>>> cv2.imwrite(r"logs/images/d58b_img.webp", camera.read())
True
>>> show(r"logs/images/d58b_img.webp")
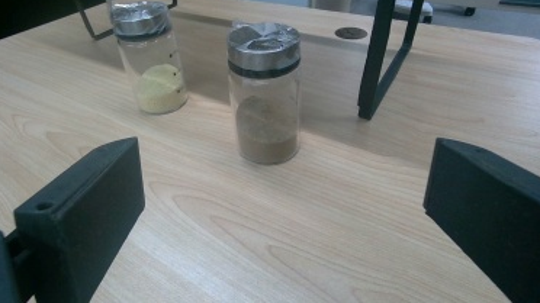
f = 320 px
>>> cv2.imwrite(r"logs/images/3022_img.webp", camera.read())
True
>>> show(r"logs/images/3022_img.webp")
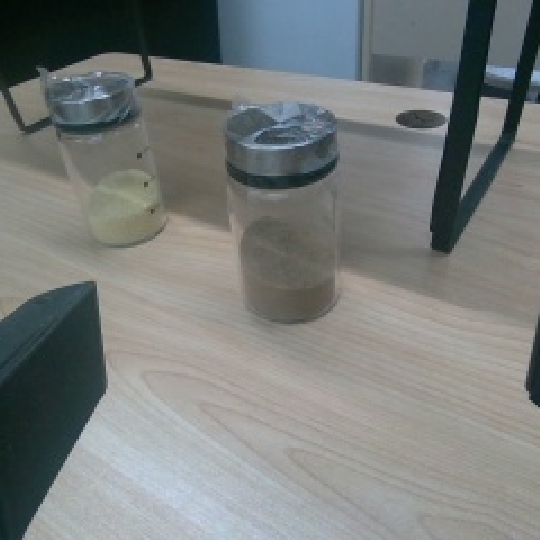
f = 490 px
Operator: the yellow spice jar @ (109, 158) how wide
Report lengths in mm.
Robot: 66
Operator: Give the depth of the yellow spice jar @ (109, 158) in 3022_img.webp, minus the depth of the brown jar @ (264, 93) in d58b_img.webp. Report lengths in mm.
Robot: 83
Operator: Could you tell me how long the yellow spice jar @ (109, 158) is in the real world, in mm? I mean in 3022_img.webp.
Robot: 133
